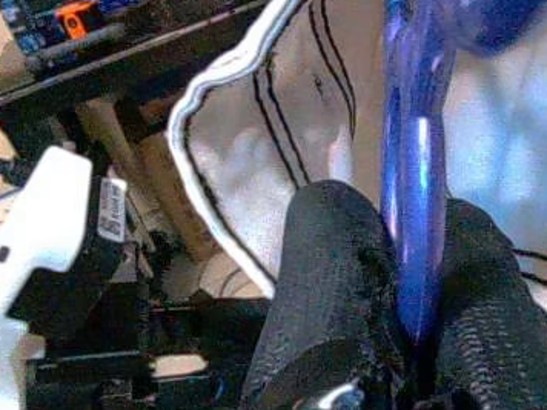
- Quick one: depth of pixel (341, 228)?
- ~7.6 cm.
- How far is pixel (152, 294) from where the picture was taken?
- ~25.5 cm.
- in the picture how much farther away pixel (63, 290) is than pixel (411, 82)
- ~12.0 cm.
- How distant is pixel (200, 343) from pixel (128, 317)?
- ~3.8 cm.
